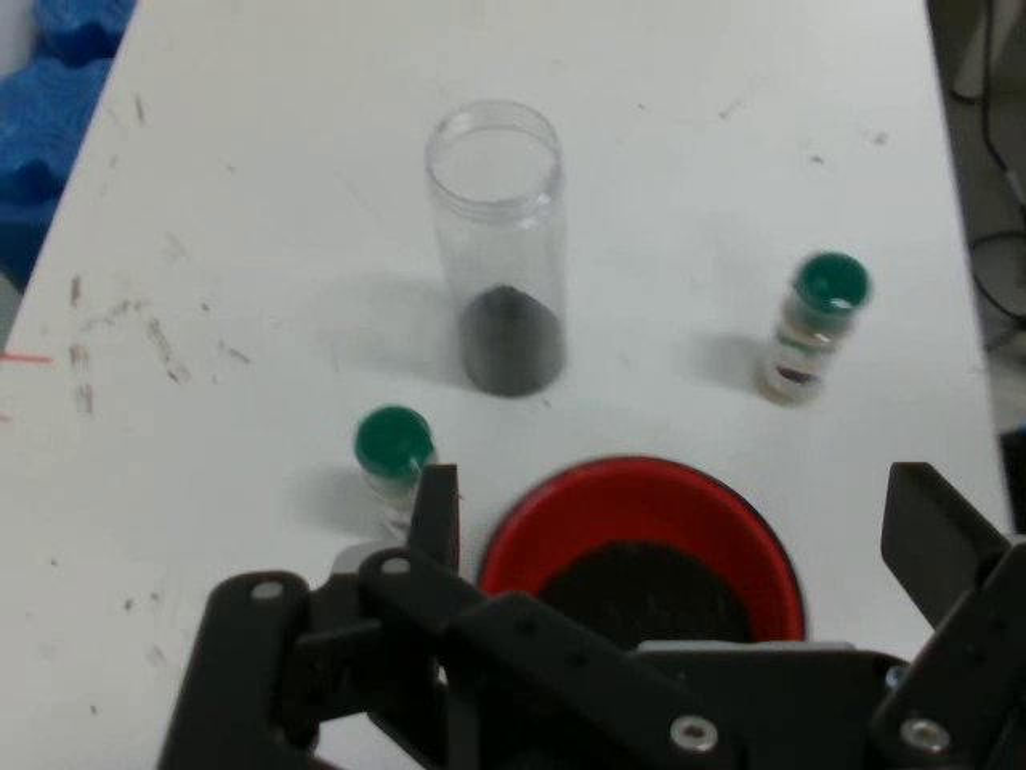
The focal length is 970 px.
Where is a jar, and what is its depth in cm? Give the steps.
Pixel: (499, 247)
Endpoints: (441, 251), (563, 245)
Size in pixels = √((563 − 441)² + (251 − 245)²) = 122 px
Actual size ≈ 5.9 cm
Distance from the camera = focal length × actual size ÷ size in pixels = 970 × 5.9 ÷ 122 = 46.9 cm
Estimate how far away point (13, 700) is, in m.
0.507
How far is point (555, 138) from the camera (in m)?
0.437
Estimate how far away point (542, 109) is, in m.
0.686
